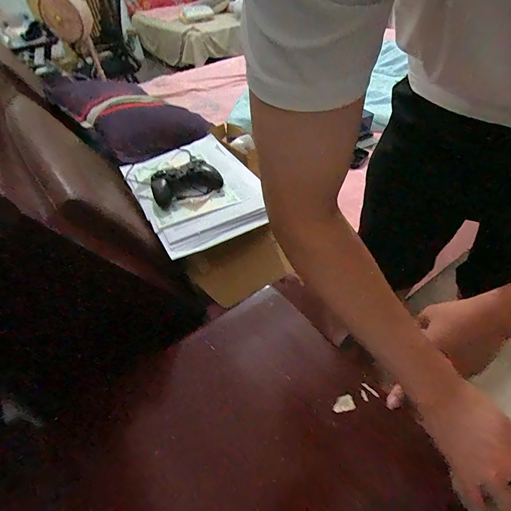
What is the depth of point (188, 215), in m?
0.720
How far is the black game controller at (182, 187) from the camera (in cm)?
70.5
